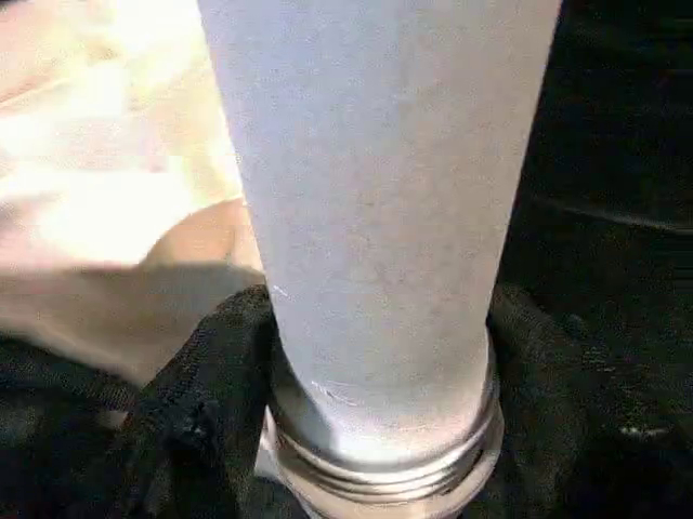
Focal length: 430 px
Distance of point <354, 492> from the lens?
8.7 centimeters.
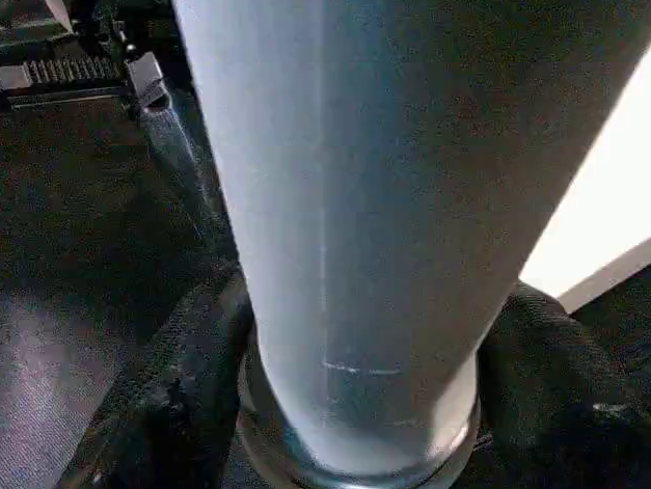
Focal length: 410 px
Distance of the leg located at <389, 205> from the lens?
4.6 centimeters.
